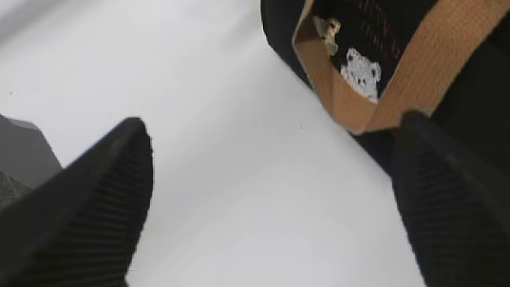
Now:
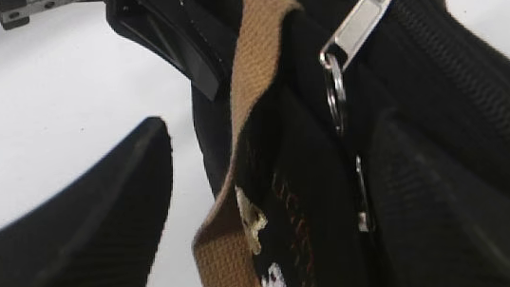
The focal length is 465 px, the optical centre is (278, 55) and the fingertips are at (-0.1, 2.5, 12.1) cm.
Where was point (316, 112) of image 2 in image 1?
out of view
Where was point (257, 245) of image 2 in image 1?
[334, 46]
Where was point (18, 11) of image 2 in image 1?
out of view
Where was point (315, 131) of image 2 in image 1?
out of view
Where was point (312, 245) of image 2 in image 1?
[386, 14]
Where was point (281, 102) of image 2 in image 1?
out of view
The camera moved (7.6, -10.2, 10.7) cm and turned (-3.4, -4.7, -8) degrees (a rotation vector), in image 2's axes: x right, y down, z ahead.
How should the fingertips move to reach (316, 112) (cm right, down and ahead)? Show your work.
Same point in image 1: out of view, so can't triangulate
Depth by eye ≈ 14.2 cm
Right of the camera = (x - centre x) · depth / focal length = (316 - 278) · 14.2 / 465 = 1.2 cm
Down from the camera = (y - centre y) · depth / focal length = (112 - 55) · 14.2 / 465 = 1.7 cm
From the fingertips = (right, down, depth) - fingertips = (1.2, 1.7, 14.2) - (-0.1, 2.5, 12.1) = (1.3, -0.8, 2.1) cm
Between the fingers? no
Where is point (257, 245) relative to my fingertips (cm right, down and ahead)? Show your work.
Same point in image 1: (334, 46)
Lens distortion: small
With the camera's turn undone = (334, 46) rotated by (3.4, 4.7, 8) degrees = (376, 29)
Shift in y = 29 - 245 = -216 px
Pixels from centre = 29 - 55 = -26 px
Depth = (focal length · move down - pixels from centre · move ahead) / shift = (465 · (-10.2) - (-26) · 10.7) / (-216) = (-4743 - (-278.2)) / (-216) = -4464.8 / (-216) = 20.7 cm
Right of the camera = (x - centre x) · depth / focal length = (257 - 278) · 20.7 / 465 = -0.9 cm
Down from the camera = (y - centre y) · depth / focal length = (245 - 55) · 20.7 / 465 = 8.5 cm
From the fingertips = (right, down, depth) - fingertips = (-0.9, 8.5, 20.7) - (-0.1, 2.5, 12.1) = (-0.8, 6.0, 8.6) cm
Between the fingers? no
